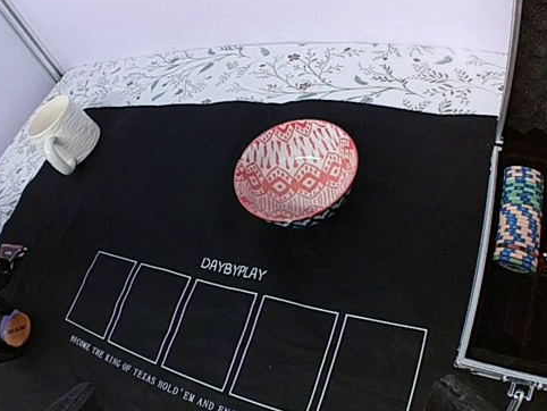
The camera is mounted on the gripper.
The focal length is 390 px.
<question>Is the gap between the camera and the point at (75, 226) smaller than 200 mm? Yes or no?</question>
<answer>No</answer>
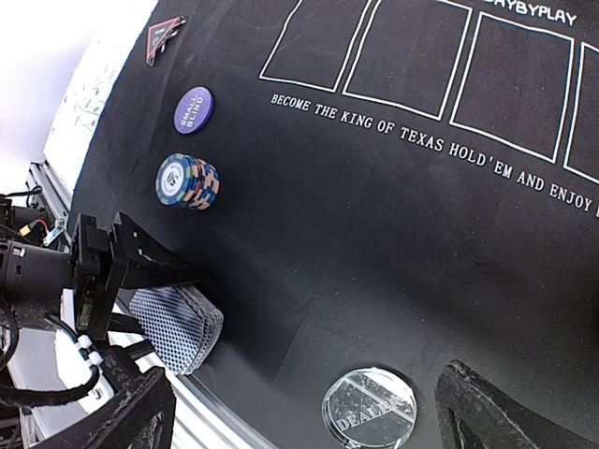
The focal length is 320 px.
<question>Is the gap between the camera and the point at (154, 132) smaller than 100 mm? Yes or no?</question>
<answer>No</answer>
